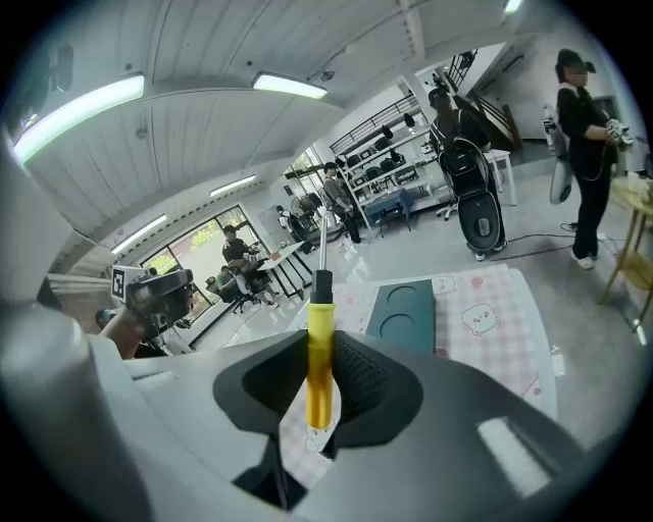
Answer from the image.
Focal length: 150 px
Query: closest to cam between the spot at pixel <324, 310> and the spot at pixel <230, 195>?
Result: the spot at pixel <324, 310>
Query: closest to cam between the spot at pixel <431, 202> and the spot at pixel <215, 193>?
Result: the spot at pixel <431, 202>
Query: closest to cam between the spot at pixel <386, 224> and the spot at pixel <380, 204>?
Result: the spot at pixel <380, 204>
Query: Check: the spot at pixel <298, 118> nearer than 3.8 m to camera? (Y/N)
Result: Y
